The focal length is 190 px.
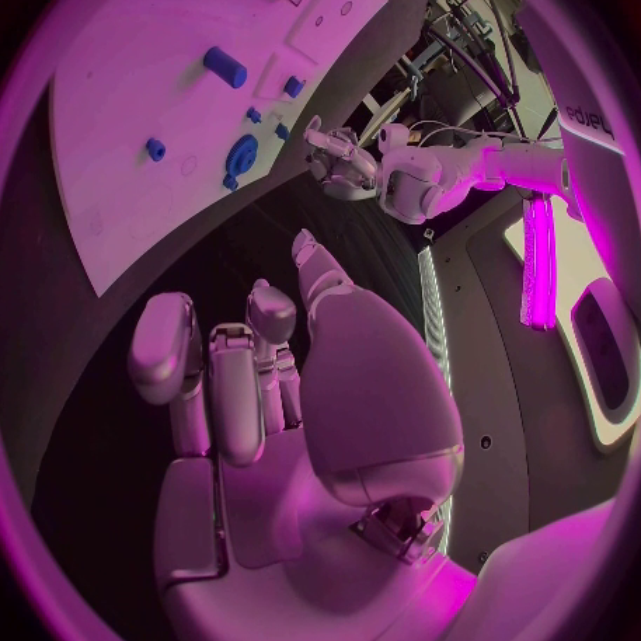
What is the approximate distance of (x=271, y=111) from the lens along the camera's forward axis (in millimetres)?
213

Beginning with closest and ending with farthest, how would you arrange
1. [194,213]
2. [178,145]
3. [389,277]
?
[178,145] < [194,213] < [389,277]

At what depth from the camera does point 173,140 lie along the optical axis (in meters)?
0.11

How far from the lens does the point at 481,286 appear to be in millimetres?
1516

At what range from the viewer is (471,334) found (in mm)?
1370

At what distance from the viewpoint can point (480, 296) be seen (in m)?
1.48

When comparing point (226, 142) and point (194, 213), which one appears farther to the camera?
point (194, 213)

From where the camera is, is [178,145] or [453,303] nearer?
[178,145]

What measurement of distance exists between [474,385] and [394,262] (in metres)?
1.27

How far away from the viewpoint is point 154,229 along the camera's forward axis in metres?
0.17

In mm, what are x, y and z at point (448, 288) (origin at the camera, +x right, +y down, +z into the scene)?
(1494, -296, 1905)

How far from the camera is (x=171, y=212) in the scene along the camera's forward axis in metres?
0.18

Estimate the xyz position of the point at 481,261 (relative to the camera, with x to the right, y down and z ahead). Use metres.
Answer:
(1.852, -0.530, 1.660)

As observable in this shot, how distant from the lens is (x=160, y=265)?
0.24m

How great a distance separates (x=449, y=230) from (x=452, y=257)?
2.056 ft

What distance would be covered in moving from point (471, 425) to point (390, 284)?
1171 mm

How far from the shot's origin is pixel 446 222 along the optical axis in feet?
7.91

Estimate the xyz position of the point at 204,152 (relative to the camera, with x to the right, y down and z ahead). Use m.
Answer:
(-0.139, -0.163, 0.165)

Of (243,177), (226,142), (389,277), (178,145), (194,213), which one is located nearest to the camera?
(178,145)

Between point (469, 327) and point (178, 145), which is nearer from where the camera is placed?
point (178, 145)

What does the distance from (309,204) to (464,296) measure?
171.4 centimetres

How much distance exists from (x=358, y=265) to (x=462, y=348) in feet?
3.61

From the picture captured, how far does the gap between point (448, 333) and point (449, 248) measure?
49.95 inches
